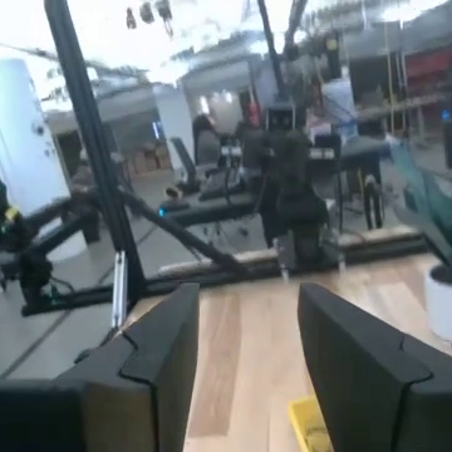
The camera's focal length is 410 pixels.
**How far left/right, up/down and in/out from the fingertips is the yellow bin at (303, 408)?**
7.2cm right / 22.7cm down / 19.3cm forward

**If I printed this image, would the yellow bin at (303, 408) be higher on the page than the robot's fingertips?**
no

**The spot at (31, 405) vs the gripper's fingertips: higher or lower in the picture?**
lower

